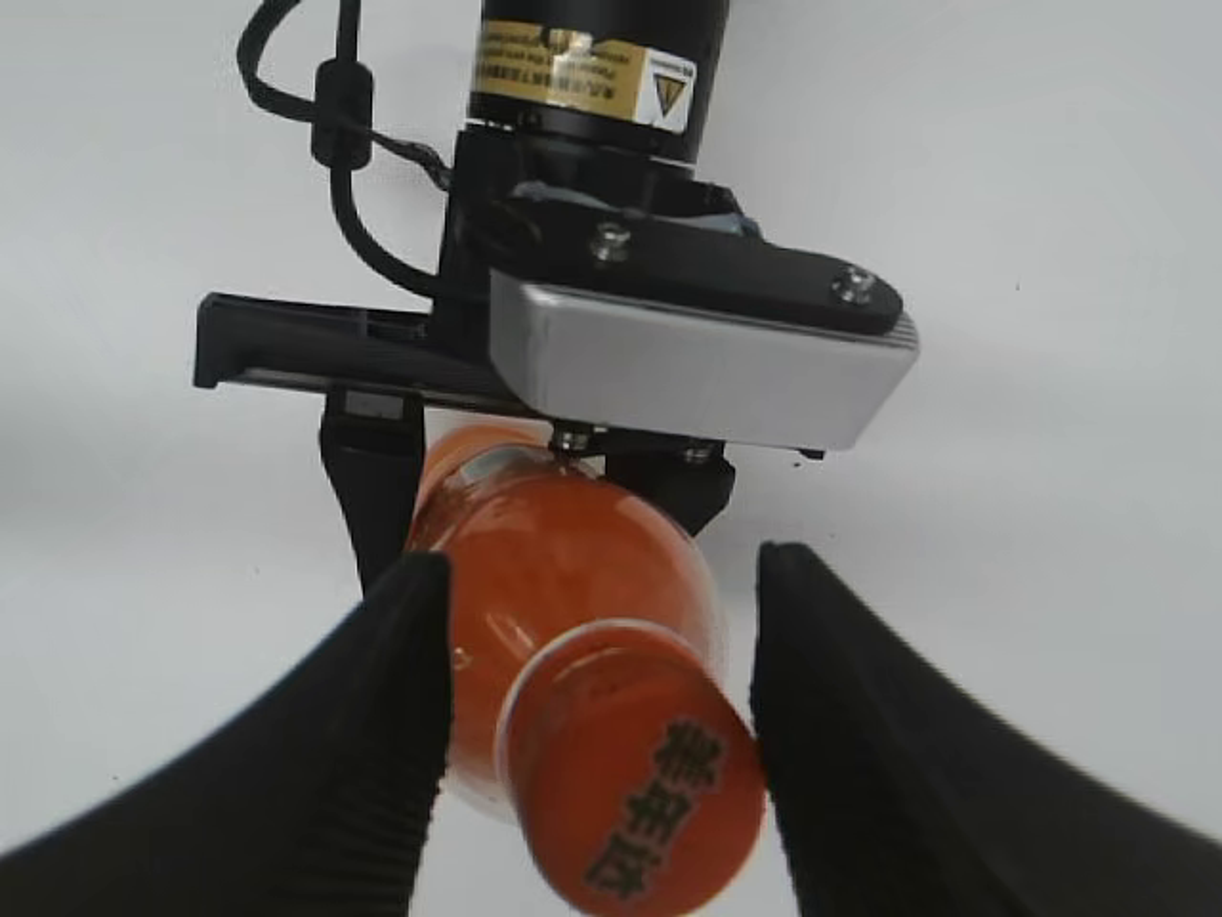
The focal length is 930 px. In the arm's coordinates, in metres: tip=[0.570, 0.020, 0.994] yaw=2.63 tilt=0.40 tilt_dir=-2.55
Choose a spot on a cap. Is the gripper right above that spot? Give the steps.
Cap: at (659, 810)
Where the gripper would land: (606, 621)
Gap right in the picture ≈ 0.003 m
Gap up in the picture ≈ -0.017 m
Picture right, in the arm's axes = (cos(yaw), sin(yaw)) = (cos(2.63), sin(2.63)) = (-0.872, 0.490)
Picture up, in the arm's axes = (-sin(yaw), cos(yaw)) = (-0.490, -0.872)
Move = gap right × picture right + gap up × picture up = 0.003 × (-0.872, 0.490) + (-0.017) × (-0.490, -0.872) = (0.006, 0.016) m
Target = tip + move = (0.570, 0.020) + (0.006, 0.016) = (0.576, 0.036) m
Distance to move = √(0.006² + 0.016²) = 0.017 m
Lined up (within 0.02 m)? 0.017 < 0.02, so yes
